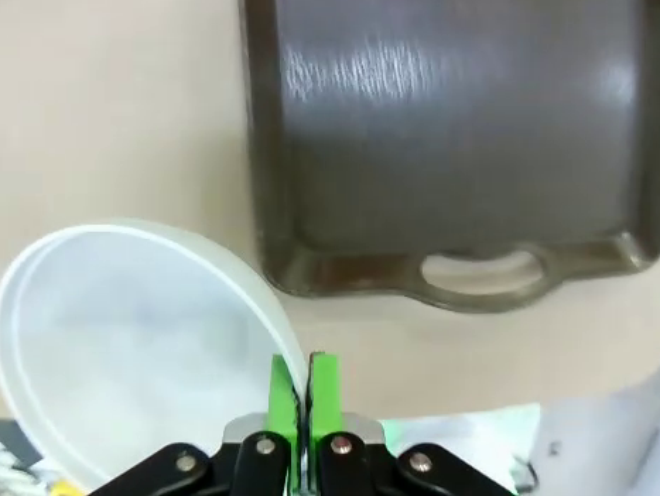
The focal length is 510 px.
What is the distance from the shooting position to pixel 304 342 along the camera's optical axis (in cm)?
35.1

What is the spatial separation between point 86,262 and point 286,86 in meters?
0.177

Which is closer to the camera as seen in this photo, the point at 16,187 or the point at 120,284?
the point at 120,284

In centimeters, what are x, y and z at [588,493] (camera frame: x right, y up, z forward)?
(106.4, -98.4, 172.3)

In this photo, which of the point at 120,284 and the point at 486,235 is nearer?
the point at 120,284

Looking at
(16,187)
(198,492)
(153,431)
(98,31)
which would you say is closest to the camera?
(198,492)

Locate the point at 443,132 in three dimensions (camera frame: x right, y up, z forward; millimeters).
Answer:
(69, 70, 302)

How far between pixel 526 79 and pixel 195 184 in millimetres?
217

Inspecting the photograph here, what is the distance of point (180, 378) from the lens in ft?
0.568

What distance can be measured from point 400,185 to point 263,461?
0.236 m

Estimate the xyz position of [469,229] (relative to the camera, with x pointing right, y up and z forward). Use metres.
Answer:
(0.091, 0.012, 0.326)

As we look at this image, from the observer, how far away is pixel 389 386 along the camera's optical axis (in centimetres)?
36.8

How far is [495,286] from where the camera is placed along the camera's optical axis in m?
0.330

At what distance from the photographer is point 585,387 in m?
0.380

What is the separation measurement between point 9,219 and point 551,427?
1718mm

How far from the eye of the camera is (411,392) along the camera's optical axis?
370mm

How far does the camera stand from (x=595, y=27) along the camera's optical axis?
0.917 ft

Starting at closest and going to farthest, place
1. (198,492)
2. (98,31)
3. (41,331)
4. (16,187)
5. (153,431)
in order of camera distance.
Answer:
(198,492), (41,331), (153,431), (98,31), (16,187)

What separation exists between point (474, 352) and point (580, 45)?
0.226m

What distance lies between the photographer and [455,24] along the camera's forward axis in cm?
27.8

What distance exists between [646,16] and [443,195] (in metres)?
0.196

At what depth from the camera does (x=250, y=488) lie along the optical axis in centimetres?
9.2

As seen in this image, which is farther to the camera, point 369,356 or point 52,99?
point 369,356
